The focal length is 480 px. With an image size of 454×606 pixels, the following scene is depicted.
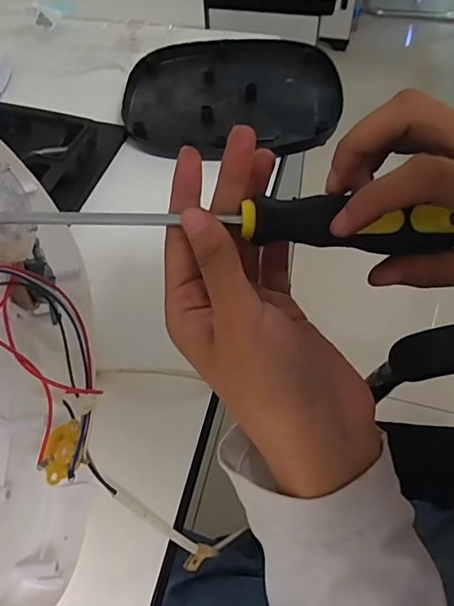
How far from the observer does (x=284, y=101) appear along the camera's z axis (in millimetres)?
496

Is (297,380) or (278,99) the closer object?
(297,380)

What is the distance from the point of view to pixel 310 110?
1.587 ft

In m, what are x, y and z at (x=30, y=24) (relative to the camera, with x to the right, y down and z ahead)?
(-0.248, -0.352, 0.564)

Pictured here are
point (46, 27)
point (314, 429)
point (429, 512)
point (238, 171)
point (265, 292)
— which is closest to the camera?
point (314, 429)

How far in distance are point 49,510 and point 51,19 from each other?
55.5 cm

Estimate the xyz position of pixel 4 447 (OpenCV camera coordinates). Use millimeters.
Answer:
(-118, 76, 257)

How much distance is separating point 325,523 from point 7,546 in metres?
0.174

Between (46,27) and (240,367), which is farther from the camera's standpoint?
(46,27)

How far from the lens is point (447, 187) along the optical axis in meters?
0.180

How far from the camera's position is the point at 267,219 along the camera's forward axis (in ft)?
0.684

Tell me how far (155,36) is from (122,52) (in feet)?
0.161

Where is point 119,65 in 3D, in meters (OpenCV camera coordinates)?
(-0.128, -0.284, 0.542)

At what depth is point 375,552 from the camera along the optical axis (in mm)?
189

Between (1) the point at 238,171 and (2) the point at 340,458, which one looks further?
(1) the point at 238,171

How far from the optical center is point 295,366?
18.1 cm

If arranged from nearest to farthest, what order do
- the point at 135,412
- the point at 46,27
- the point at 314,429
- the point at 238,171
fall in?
1. the point at 314,429
2. the point at 238,171
3. the point at 135,412
4. the point at 46,27

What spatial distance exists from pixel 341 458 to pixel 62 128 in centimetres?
39.3

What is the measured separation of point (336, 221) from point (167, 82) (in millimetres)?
395

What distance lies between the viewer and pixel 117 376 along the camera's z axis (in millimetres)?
332

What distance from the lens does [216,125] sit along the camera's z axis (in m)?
0.466

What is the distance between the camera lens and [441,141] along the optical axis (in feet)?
0.639

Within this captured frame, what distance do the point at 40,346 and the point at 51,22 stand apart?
459 mm
